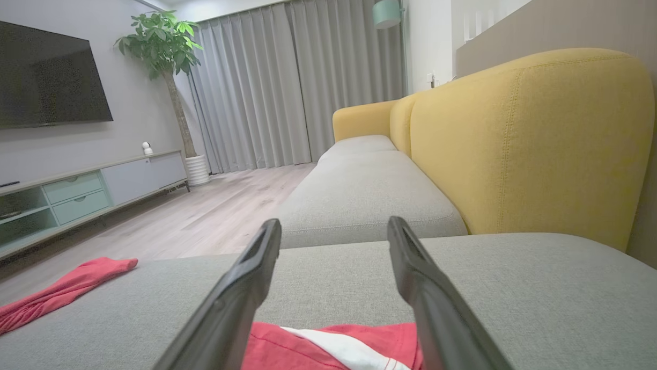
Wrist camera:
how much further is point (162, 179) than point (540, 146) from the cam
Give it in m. 2.22
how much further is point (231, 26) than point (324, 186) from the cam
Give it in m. 2.75
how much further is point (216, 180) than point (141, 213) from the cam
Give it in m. 1.16
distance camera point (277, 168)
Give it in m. 3.90
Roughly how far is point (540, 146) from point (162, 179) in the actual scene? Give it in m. 3.07
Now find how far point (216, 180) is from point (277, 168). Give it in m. 0.84
